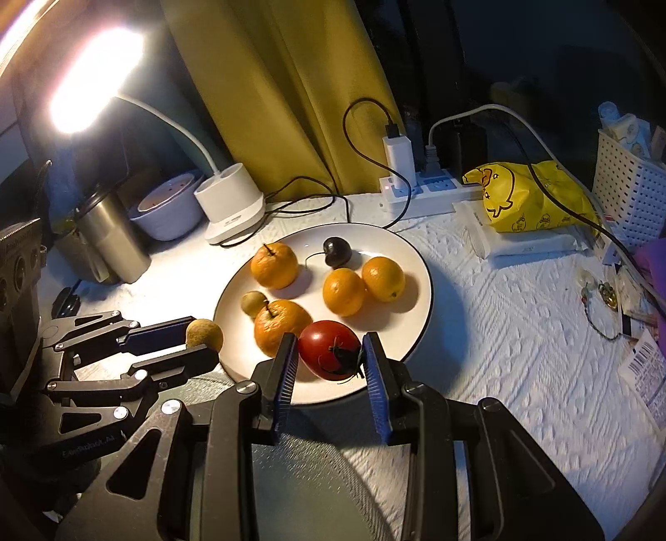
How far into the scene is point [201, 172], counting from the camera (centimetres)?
38.0
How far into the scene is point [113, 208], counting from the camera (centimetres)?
27.3
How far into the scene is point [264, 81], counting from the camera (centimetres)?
23.3
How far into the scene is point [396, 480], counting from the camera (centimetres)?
10.7
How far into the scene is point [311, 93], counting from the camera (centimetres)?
25.5
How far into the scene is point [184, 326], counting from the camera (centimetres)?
14.9
